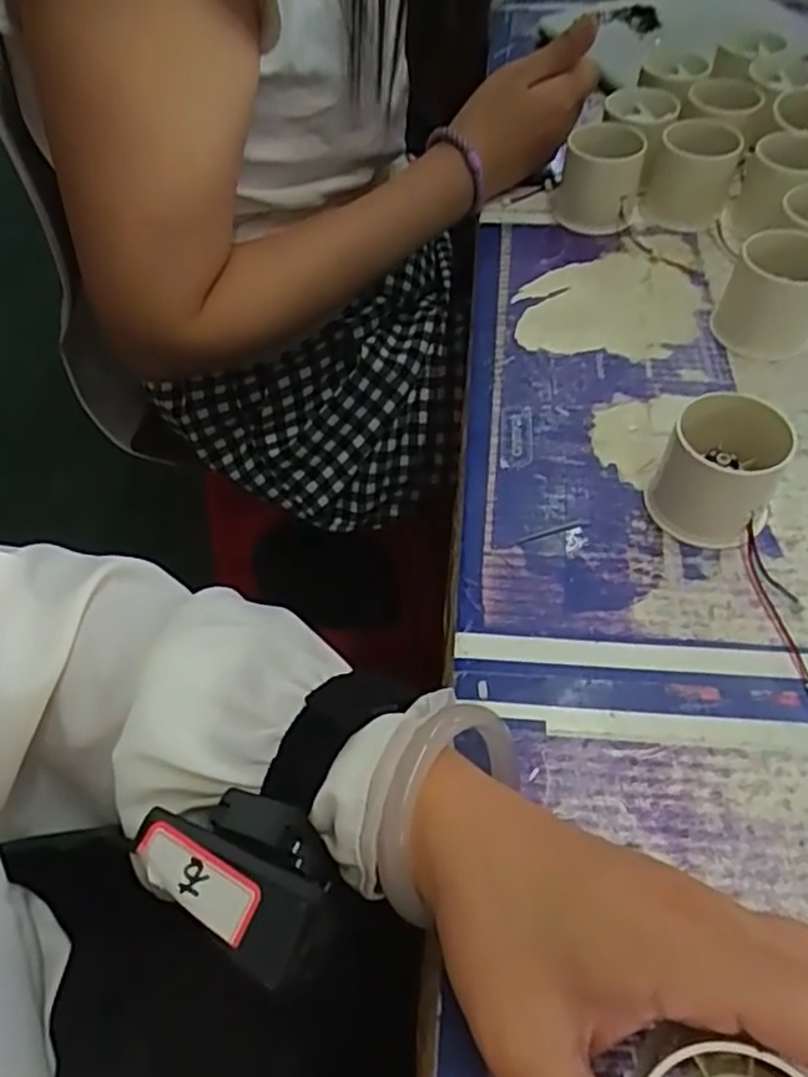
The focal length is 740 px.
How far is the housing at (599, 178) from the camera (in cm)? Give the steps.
Endpoints: (609, 121), (587, 234)
Real size ≈ 7.8 cm
Apparent size = √((609 - 587)² + (234 - 121)²) = 115 px
Depth = focal length × real size / apparent size = 740 × 7.8 / 115 = 50.2 cm
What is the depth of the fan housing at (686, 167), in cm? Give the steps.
Endpoints: (710, 117), (674, 230)
Real size ≈ 7.8 cm
Apparent size = √((710 - 674)² + (230 - 117)²) = 119 px
Depth = focal length × real size / apparent size = 740 × 7.8 / 119 = 48.5 cm
